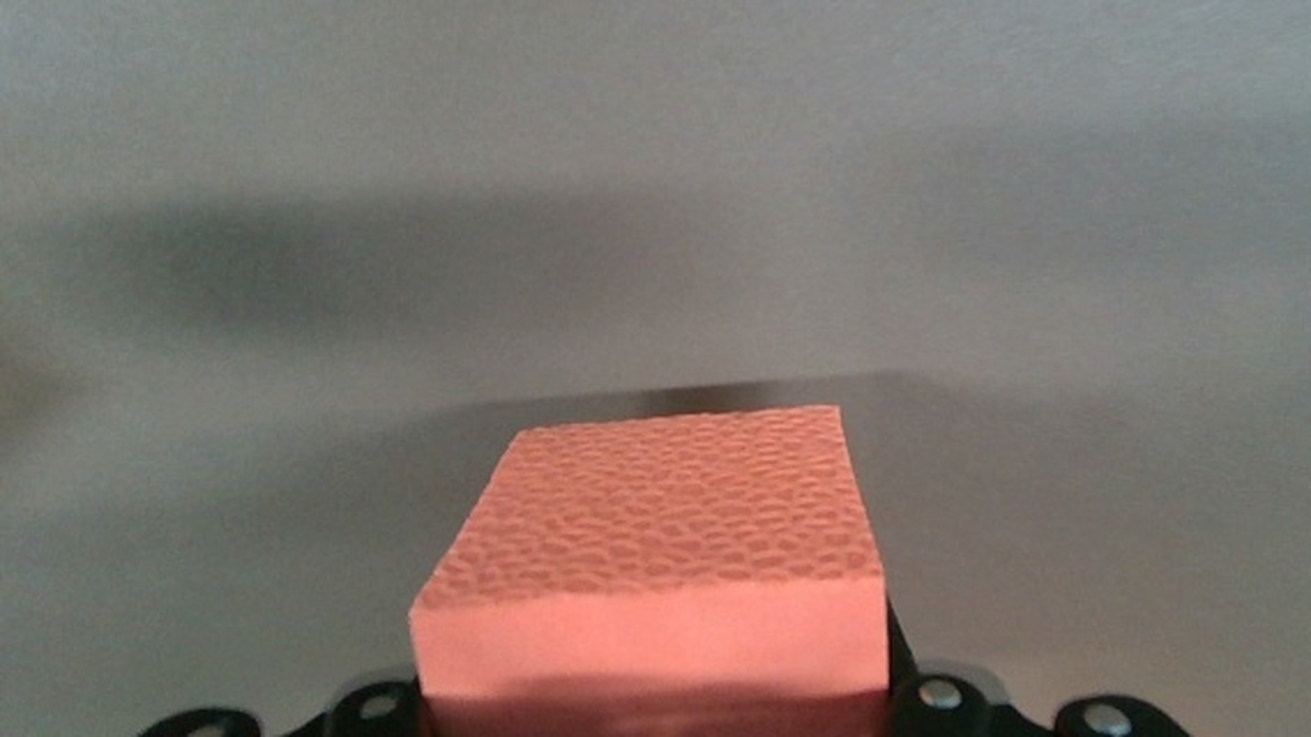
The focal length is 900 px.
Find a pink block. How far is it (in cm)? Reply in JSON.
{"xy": [648, 627], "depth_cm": 10.7}
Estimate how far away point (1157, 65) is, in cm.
18.4
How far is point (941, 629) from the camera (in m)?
0.217
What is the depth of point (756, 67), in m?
0.186
